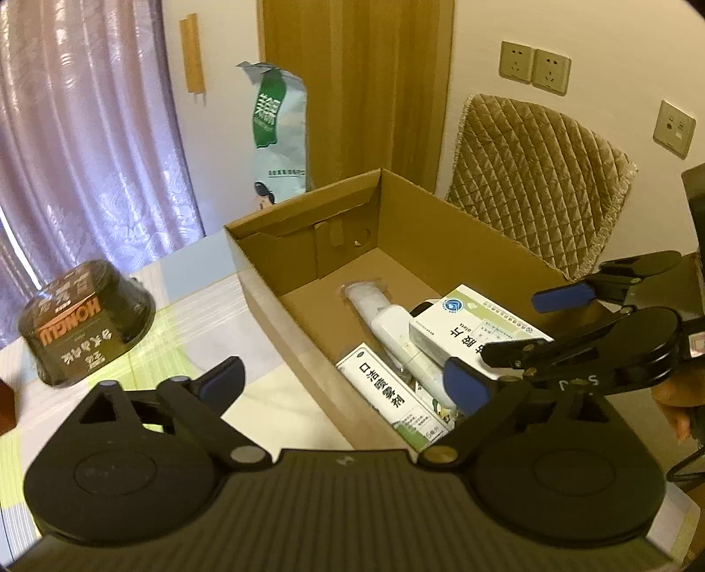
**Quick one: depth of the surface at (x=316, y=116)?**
Around 0.534 m

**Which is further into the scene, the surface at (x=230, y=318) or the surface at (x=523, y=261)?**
The surface at (x=230, y=318)

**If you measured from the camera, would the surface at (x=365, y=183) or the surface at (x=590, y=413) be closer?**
The surface at (x=590, y=413)

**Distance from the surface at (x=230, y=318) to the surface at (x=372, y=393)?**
Around 0.214 m

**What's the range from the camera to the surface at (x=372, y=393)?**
Around 0.250 m

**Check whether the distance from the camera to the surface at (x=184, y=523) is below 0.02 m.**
No

